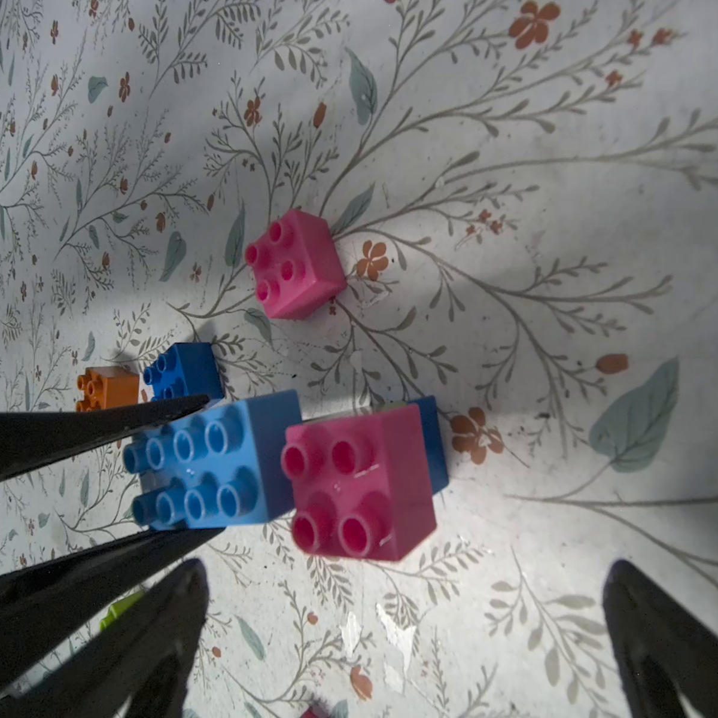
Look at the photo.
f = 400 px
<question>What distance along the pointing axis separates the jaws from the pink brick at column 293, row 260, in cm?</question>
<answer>Looks like 8.9 centimetres.</answer>
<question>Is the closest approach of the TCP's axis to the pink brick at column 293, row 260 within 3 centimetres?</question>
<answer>No</answer>
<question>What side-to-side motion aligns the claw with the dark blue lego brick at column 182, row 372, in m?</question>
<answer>Roughly 0.118 metres left.</answer>
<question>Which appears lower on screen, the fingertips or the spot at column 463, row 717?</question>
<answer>The spot at column 463, row 717 is lower in the shot.</answer>
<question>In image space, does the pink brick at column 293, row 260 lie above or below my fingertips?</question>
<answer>In the picture, the pink brick at column 293, row 260 is above the fingertips.</answer>
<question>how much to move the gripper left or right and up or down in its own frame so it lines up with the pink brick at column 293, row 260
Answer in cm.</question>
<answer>Go 4.6 centimetres left and 4.8 centimetres up.</answer>
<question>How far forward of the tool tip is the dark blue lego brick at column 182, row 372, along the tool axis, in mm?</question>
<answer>It's 115 millimetres.</answer>
